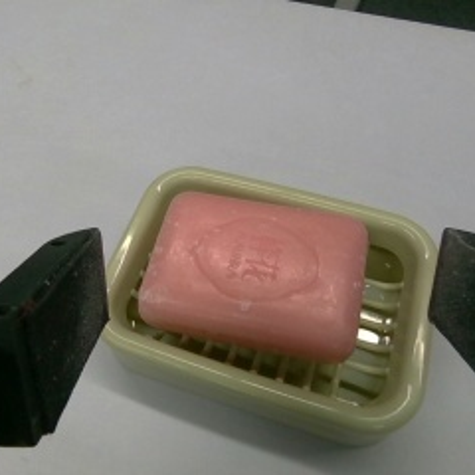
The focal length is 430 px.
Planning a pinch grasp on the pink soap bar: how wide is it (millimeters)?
52
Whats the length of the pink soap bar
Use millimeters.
76
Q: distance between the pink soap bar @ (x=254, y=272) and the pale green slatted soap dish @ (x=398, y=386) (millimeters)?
62
